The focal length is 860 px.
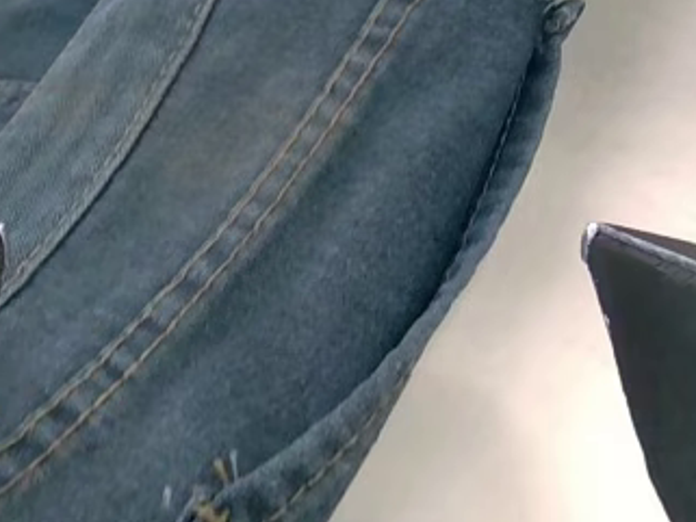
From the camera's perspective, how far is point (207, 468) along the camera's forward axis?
15.2cm

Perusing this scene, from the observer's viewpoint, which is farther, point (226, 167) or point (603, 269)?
point (226, 167)

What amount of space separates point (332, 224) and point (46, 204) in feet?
0.229

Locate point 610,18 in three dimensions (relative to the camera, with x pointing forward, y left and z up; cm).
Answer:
(22.2, -6.5, 6.1)

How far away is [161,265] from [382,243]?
0.046m

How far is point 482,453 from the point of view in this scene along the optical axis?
0.159 m

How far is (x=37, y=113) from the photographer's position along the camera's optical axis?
8.57 inches

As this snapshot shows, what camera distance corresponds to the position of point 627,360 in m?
0.100

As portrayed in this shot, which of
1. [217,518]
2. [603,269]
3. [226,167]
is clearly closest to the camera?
[603,269]

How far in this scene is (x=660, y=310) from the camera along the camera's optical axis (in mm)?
92

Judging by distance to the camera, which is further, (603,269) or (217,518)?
(217,518)

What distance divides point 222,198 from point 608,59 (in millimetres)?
100

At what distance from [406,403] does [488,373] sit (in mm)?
16

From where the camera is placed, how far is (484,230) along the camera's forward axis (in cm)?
17.8

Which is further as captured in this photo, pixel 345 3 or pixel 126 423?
pixel 345 3

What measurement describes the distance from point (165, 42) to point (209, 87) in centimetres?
2.3

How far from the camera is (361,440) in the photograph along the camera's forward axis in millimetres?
157

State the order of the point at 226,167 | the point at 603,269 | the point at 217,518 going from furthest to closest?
the point at 226,167, the point at 217,518, the point at 603,269

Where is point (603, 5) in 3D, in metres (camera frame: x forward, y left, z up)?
(0.225, -0.065, 0.066)

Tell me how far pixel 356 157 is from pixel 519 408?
2.43 inches

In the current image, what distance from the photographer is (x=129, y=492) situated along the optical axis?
0.150 meters

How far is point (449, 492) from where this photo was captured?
15.5 centimetres

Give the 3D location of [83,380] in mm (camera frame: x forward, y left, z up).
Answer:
(165, 52, -23)
